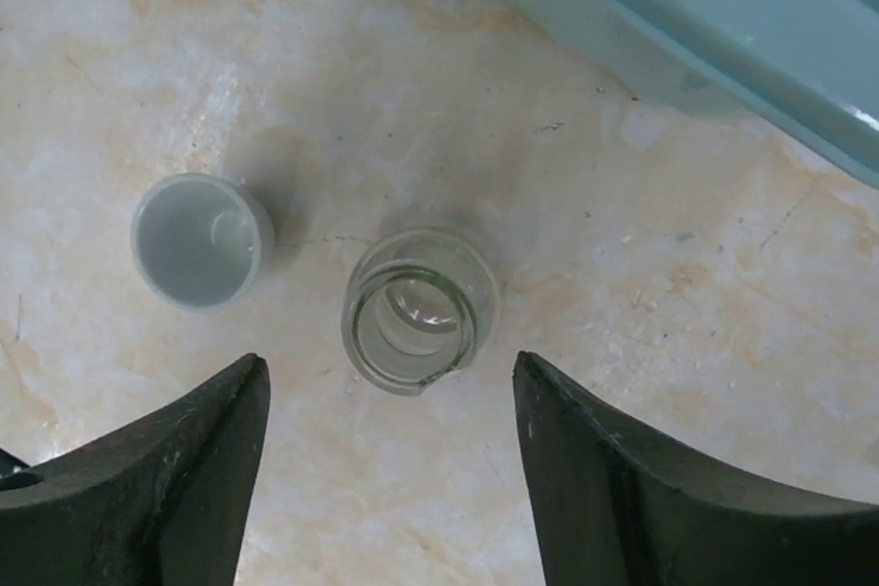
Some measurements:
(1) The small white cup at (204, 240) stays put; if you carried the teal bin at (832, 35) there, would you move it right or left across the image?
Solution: left
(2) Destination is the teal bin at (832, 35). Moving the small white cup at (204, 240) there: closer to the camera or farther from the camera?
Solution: closer
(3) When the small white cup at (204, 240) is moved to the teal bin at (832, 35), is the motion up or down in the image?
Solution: up
